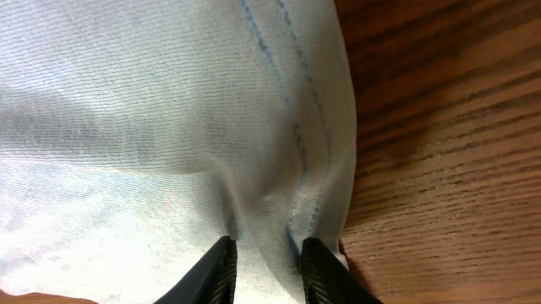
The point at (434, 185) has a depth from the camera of 0.072 meters.
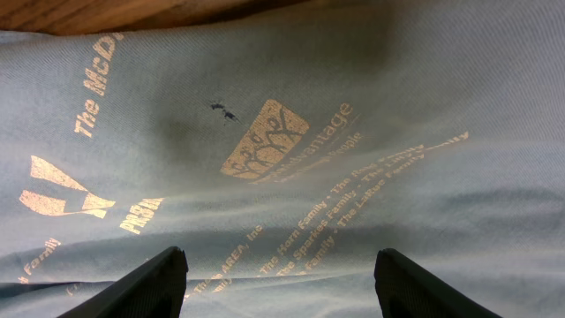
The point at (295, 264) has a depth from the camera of 0.164 meters.
